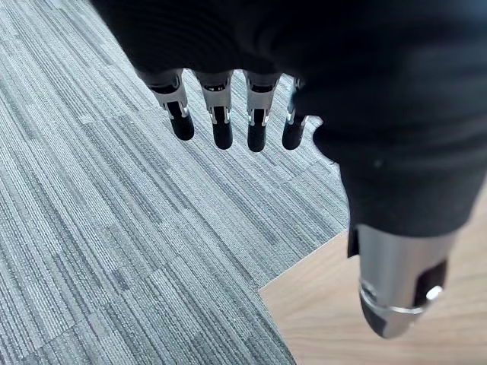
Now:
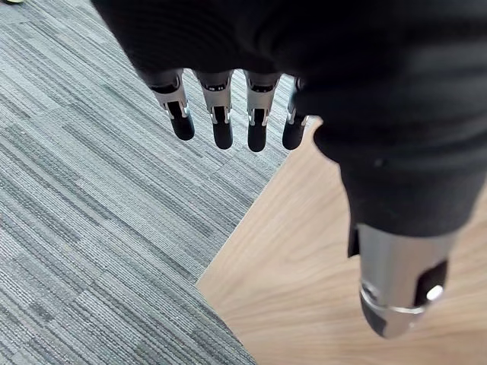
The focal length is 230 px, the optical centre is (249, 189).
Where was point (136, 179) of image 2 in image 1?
[215, 177]
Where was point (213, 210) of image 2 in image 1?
[280, 219]
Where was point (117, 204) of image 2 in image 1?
[196, 197]
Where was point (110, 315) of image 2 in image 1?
[176, 299]
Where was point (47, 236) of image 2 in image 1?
[137, 213]
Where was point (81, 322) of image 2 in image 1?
[151, 299]
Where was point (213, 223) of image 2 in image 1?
[279, 233]
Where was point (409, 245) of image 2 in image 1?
on the gripper
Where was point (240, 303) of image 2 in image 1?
[312, 322]
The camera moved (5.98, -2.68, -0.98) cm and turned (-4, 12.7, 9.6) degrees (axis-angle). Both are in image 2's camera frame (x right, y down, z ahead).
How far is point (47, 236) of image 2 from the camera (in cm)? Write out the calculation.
Match in image 1: (137, 213)
Lens distortion: small
With the camera's turn undone = (137, 213) rotated by (4, -12.7, -9.6) degrees = (72, 225)
Shift in x = 72 - 47 = 25 px
Pixels from centre = 72 - 249 = -177 px
Depth = (focal length * move right - pixels from centre * move ahead) / shift = (230 * 5.98 - (-177) * (-0.98)) / 25 = (1375.4 - 173.46) / 25 = 1201.94 / 25 = 48.1 cm
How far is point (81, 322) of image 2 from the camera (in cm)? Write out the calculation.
Match in image 1: (151, 299)
Lens distortion: small
With the camera's turn undone = (151, 299) rotated by (4, -12.7, -9.6) degrees = (110, 312)
Shift in x = 110 - 81 = 29 px
Pixels from centre = 110 - 249 = -139 px
Depth = (focal length * move right - pixels from centre * move ahead) / shift = (230 * 5.98 - (-139) * (-0.98)) / 29 = (1375.4 - 136.22) / 29 = 1239.18 / 29 = 42.7 cm
